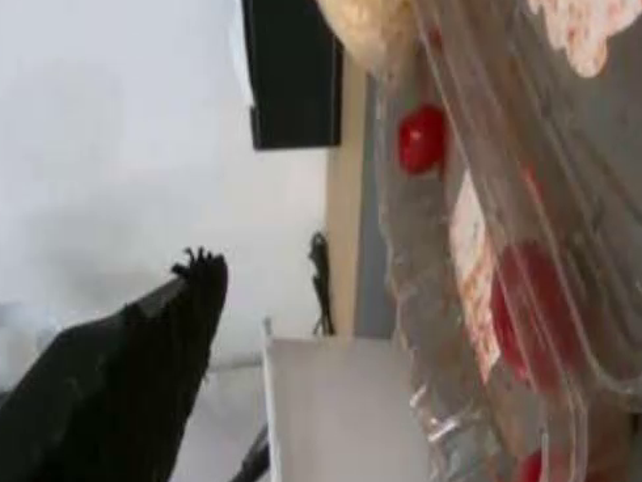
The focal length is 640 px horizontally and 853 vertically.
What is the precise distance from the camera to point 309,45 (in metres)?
0.669

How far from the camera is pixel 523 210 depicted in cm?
17.4

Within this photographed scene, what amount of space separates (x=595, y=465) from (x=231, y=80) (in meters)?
0.749

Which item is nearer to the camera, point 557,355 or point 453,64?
point 557,355

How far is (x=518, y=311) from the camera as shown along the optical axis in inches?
6.30

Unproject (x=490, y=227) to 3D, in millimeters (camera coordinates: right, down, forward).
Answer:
(49, -3, 179)

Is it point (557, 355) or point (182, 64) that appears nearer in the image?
point (557, 355)

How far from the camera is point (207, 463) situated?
118.9 cm

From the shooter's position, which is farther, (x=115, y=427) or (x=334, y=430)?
(x=334, y=430)

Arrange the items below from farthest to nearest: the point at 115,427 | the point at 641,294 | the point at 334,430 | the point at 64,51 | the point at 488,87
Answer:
the point at 64,51, the point at 334,430, the point at 488,87, the point at 641,294, the point at 115,427

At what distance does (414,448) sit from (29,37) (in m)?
0.642

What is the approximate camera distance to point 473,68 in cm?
20.9

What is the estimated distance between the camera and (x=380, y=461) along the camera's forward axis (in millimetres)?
327

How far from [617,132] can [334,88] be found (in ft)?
1.871

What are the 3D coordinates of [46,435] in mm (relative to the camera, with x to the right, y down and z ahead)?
(-34, 19, 89)

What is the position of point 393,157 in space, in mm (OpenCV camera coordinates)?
(37, -31, 318)

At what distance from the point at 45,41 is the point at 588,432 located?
2.563 feet

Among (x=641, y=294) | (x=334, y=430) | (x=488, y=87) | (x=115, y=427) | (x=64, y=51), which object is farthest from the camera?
(x=64, y=51)

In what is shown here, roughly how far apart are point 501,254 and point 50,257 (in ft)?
2.953

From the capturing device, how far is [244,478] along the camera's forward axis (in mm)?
965

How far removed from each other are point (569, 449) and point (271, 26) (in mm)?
556

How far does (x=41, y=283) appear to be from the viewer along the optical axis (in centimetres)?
99.5

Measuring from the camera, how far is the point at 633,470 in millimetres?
156
